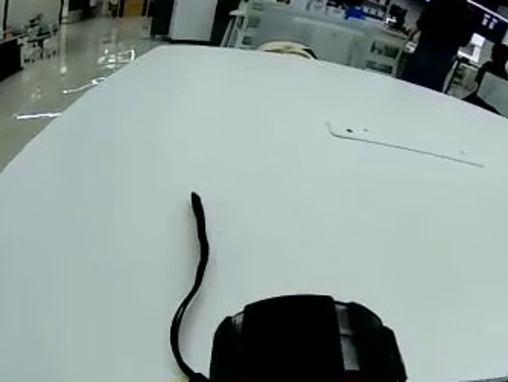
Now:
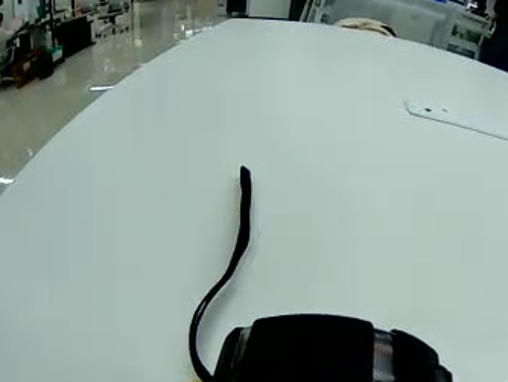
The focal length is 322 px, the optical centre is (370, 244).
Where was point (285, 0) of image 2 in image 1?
[207, 22]
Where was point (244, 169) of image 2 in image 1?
[194, 195]
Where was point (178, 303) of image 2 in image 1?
[155, 316]
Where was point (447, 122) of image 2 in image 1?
[370, 141]
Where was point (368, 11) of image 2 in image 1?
[289, 31]
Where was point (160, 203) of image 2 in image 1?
[123, 229]
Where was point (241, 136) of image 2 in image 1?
[180, 165]
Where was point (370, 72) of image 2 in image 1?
[295, 97]
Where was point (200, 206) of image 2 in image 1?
[159, 230]
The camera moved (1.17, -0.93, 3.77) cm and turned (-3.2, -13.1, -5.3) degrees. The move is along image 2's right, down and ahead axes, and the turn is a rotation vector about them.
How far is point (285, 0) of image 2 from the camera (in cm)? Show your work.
In image 1: (207, 22)
Lens distortion: too large to triangulate
Depth: about 368.7 cm
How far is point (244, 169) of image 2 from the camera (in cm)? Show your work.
In image 1: (194, 195)
Lens distortion: too large to triangulate
Depth: about 23.3 cm
